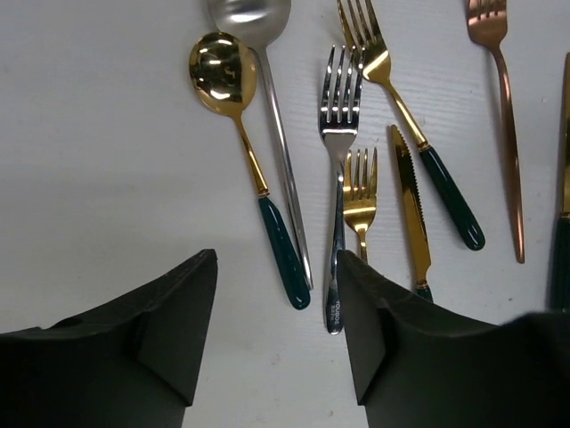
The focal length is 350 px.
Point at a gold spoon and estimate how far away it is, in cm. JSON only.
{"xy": [223, 64], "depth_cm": 19.7}
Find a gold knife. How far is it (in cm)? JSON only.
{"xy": [411, 195], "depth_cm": 24.1}
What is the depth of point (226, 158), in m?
0.228
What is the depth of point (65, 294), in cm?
23.3
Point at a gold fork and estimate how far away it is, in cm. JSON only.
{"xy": [359, 211], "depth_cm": 23.9}
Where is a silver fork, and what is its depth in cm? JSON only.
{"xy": [339, 111], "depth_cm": 22.7}
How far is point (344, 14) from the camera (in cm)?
21.4
